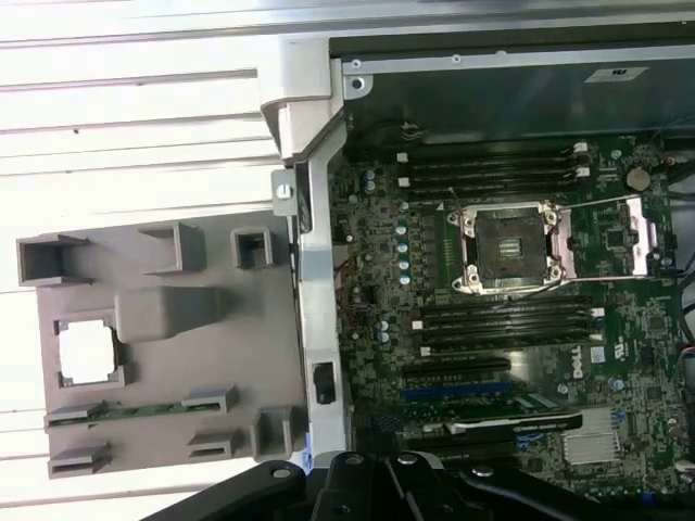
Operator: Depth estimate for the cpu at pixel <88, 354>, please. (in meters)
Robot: Somewhere near 0.347 m.
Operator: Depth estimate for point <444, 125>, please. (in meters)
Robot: Somewhere near 0.329 m.
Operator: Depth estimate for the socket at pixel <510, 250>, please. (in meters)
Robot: Somewhere near 0.358 m.
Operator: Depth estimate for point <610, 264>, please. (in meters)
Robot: Somewhere near 0.363 m.
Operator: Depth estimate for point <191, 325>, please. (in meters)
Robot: Somewhere near 0.282 m.
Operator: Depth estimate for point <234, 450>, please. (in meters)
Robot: Somewhere near 0.347 m.
